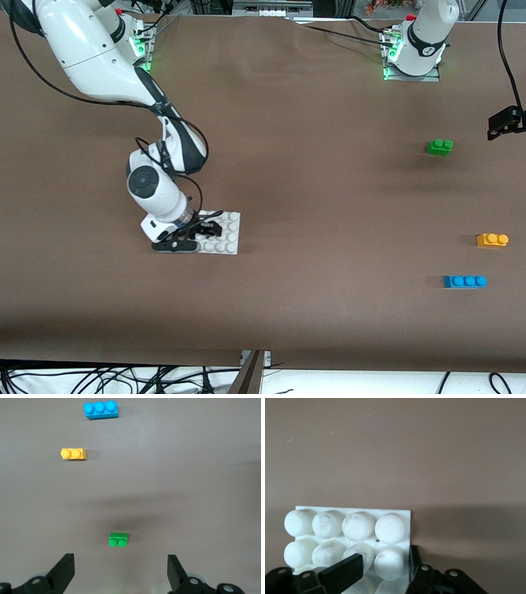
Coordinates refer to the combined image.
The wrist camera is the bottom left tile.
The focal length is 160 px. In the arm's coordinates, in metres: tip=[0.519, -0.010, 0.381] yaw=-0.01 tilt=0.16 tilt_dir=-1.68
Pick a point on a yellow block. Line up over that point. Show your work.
Yellow block: pixel (74, 454)
Spot straight below the gripper: (130, 488)
Gap right in the image ≈ -0.165 m
Gap up in the image ≈ 0.114 m
Image right, in the arm's axes = (cos(yaw), sin(yaw)) = (cos(-0.01), sin(-0.01)) = (1.000, -0.010)
Image up, in the arm's axes = (-sin(yaw), cos(yaw)) = (0.010, 1.000)
Move = gap right × image right + gap up × image up = -0.165 × (1.000, -0.010) + 0.114 × (0.010, 1.000) = (-0.164, 0.116) m
New position = tip + move = (0.519, -0.010) + (-0.164, 0.116) = (0.355, 0.106) m
Distance to move = √((-0.164)² + 0.116²) = 0.201 m
Lined up before the move (within 0.02 m)? 0.201 ≥ 0.02, so no
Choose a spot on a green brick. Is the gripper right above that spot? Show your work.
Green brick: pixel (118, 539)
Spot straight below the gripper: (130, 488)
Gap right in the image ≈ -0.044 m
Gap up in the image ≈ -0.167 m
Image right, in the arm's axes = (cos(yaw), sin(yaw)) = (cos(-0.01), sin(-0.01)) = (1.000, -0.010)
Image up, in the arm's axes = (-sin(yaw), cos(yaw)) = (0.010, 1.000)
Move = gap right × image right + gap up × image up = -0.044 × (1.000, -0.010) + (-0.167) × (0.010, 1.000) = (-0.046, -0.167) m
New position = tip + move = (0.519, -0.010) + (-0.046, -0.167) = (0.473, -0.177) m
Distance to move = √((-0.046)² + (-0.167)²) = 0.173 m
Lined up (within 0.02 m)? 0.173 ≥ 0.02, so no
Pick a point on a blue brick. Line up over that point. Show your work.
Blue brick: pixel (100, 410)
Spot straight below the gripper: (130, 488)
Gap right in the image ≈ -0.078 m
Gap up in the image ≈ 0.231 m
Image right, in the arm's axes = (cos(yaw), sin(yaw)) = (cos(-0.01), sin(-0.01)) = (1.000, -0.010)
Image up, in the arm's axes = (-sin(yaw), cos(yaw)) = (0.010, 1.000)
Move = gap right × image right + gap up × image up = -0.078 × (1.000, -0.010) + 0.231 × (0.010, 1.000) = (-0.076, 0.232) m
New position = tip + move = (0.519, -0.010) + (-0.076, 0.232) = (0.443, 0.222) m
Distance to move = √((-0.076)² + 0.232²) = 0.244 m
Lined up before the move (within 0.02 m)? 0.244 ≥ 0.02, so no
